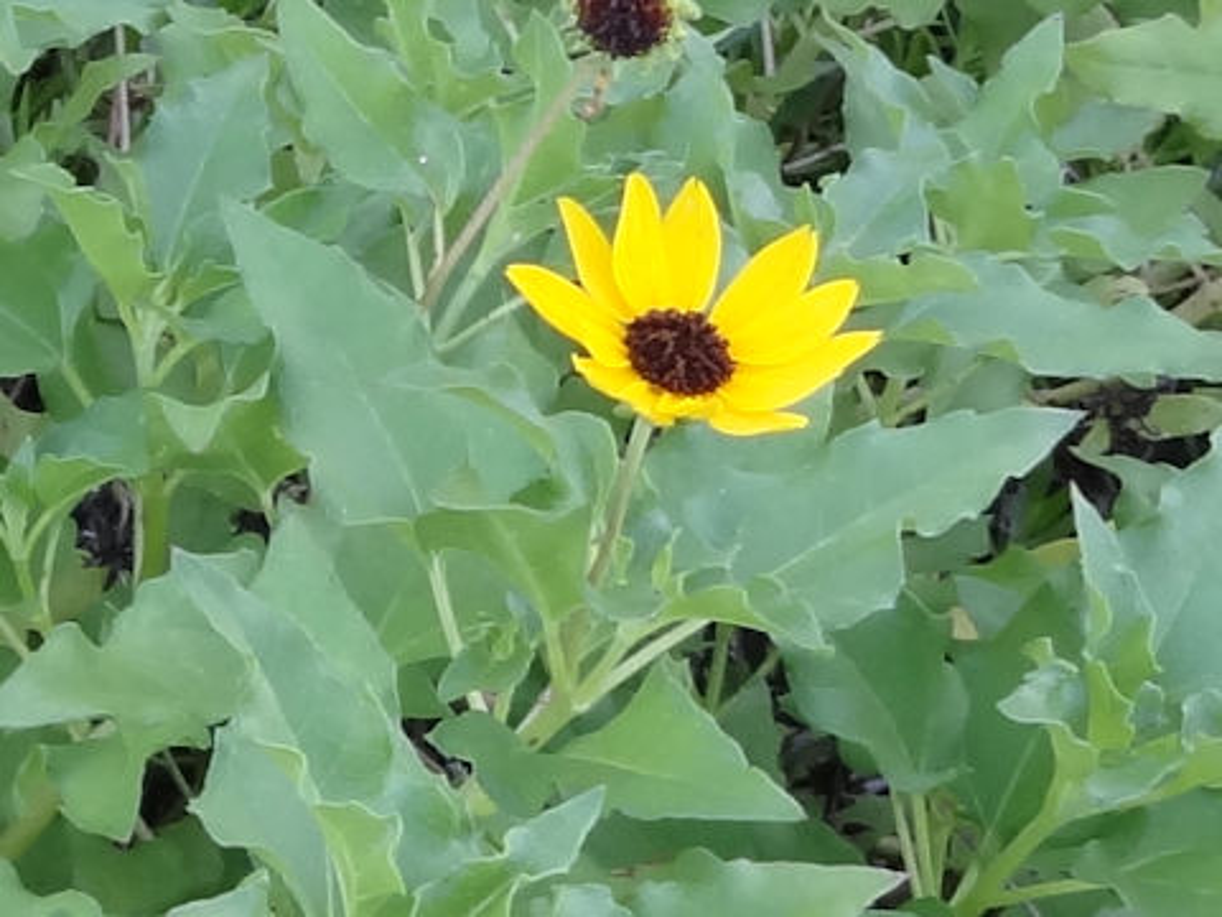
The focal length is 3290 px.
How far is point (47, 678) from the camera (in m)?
0.567
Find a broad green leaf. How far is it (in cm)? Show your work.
Pixel: (836, 505)
Edge pixels: (678, 541), (1070, 424)
Size in pixels = sqrt((1070 - 678)**2 + (541 - 424)**2) = 409 px
Physical size ~ 7.3 cm
Depth = focal length * physical size / size in pixels = 3290 * 7.3 / 409 = 58.7 cm
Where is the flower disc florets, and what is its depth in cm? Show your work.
Pixel: (678, 352)
Edge pixels: (627, 329), (731, 373)
Size in pixels = sqrt((731 - 627)**2 + (373 - 329)**2) = 113 px
Physical size ~ 1.9 cm
Depth = focal length * physical size / size in pixels = 3290 * 1.9 / 113 = 55.3 cm
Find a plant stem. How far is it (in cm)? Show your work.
Pixel: (500, 192)
Edge pixels: (421, 306), (584, 70)
Size in pixels = sqrt((584 - 421)**2 + (306 - 70)**2) = 287 px
Physical size ~ 5.3 cm
Depth = focal length * physical size / size in pixels = 3290 * 5.3 / 287 = 60.8 cm
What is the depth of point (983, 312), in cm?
64.8
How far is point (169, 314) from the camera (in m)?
0.611
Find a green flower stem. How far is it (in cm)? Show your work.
Pixel: (622, 643)
Edge pixels: (546, 742), (650, 424)
Size in pixels = sqrt((650 - 546)**2 + (742 - 424)**2) = 335 px
Physical size ~ 5.9 cm
Depth = focal length * physical size / size in pixels = 3290 * 5.9 / 335 = 57.9 cm
